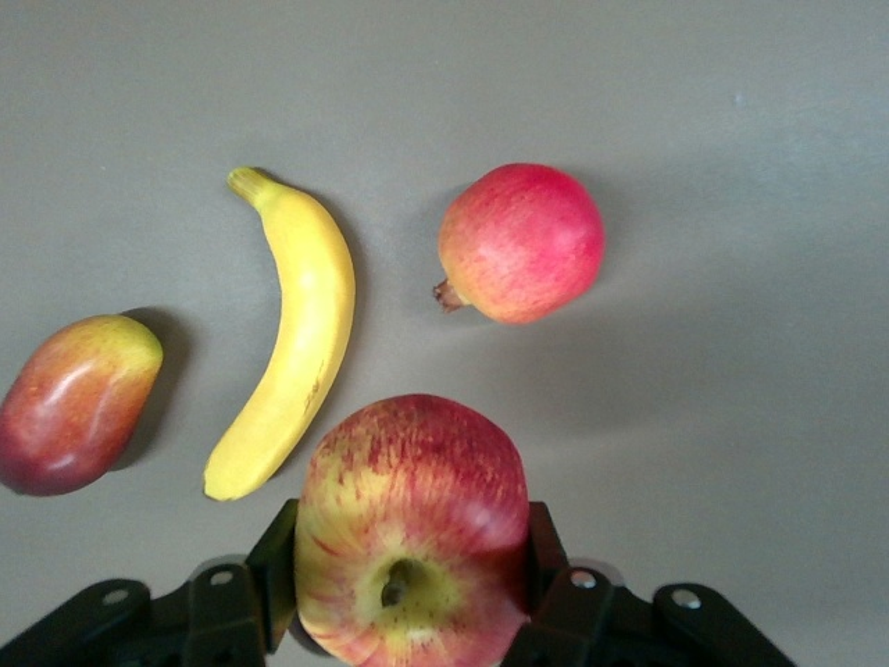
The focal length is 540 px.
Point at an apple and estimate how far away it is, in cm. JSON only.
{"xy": [411, 535], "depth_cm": 12.8}
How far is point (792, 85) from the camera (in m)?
0.275
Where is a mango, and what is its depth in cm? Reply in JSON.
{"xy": [72, 405], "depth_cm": 27.9}
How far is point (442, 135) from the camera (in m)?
0.292
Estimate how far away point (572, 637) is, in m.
0.088
